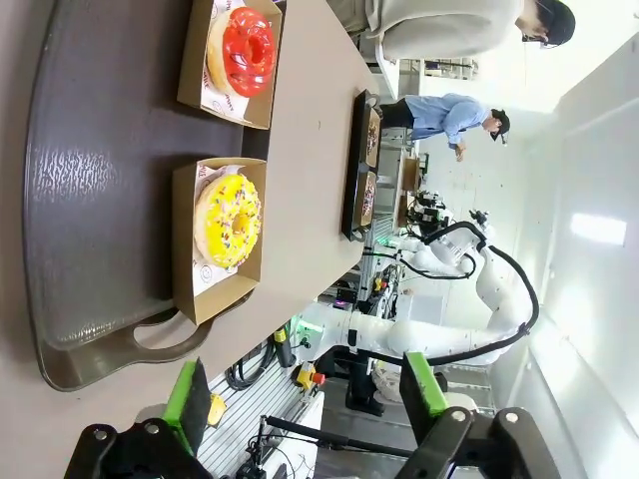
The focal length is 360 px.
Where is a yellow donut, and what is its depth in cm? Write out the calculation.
Pixel: (227, 220)
Opposite edges: (227, 175), (227, 268)
Apparent size = 268 - 175 = 93 px
Real size ~ 9.3 cm
Depth = focal length * real size / apparent size = 360 * 9.3 / 93 = 36.0 cm
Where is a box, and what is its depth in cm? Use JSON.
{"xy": [196, 92], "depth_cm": 27.0}
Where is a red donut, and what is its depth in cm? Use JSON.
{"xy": [241, 49], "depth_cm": 29.7}
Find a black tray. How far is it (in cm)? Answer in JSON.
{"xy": [366, 100], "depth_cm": 88.2}
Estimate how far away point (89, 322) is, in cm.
23.0
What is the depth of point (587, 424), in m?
2.055
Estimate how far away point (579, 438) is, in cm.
209.6
